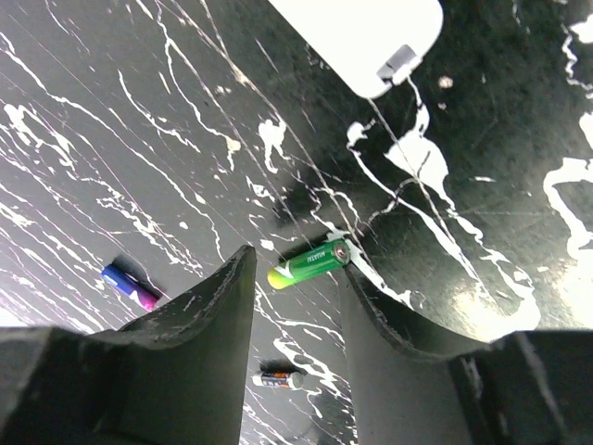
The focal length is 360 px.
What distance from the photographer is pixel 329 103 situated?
106mm

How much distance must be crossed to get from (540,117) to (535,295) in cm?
6.2

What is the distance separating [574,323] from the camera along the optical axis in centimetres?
11.9

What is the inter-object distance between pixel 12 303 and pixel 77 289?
27.8cm

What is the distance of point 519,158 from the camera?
93mm

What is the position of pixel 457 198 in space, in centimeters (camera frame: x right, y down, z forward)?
(4.7, -0.8, 10.8)

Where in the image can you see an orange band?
[279,378]

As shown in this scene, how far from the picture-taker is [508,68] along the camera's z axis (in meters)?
0.081

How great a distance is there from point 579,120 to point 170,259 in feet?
0.641

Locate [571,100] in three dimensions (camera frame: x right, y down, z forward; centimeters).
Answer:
(6.0, -2.8, 8.0)

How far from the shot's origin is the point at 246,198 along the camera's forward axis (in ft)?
0.487

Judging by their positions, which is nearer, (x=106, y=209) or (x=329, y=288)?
(x=329, y=288)

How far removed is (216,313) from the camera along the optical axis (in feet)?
0.303

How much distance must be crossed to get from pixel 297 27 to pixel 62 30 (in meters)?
0.098

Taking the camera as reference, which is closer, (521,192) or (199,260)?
(521,192)

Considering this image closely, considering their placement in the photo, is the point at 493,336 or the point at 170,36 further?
the point at 493,336

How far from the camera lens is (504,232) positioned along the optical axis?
10.8 centimetres

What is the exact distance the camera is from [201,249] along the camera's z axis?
0.190 meters

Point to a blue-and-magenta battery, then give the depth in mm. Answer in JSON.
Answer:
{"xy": [131, 286], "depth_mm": 252}

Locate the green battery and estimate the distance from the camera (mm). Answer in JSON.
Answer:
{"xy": [308, 264], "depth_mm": 150}
